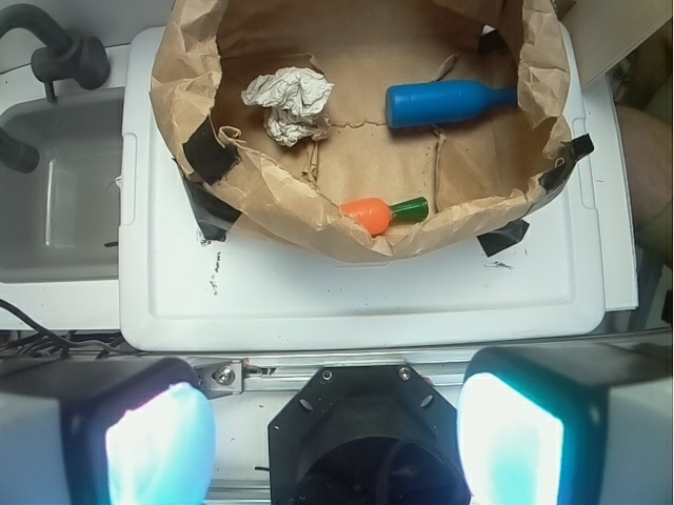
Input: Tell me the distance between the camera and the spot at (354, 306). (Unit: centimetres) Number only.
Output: 28.6
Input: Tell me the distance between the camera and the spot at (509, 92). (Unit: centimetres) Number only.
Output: 27.2
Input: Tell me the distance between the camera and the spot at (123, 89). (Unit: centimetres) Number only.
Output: 31.1
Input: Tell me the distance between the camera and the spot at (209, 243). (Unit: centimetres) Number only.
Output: 29.4
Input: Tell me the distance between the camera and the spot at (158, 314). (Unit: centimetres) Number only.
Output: 29.1
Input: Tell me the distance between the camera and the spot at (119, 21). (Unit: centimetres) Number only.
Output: 29.1
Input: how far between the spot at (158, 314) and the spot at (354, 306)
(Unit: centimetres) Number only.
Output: 16.5
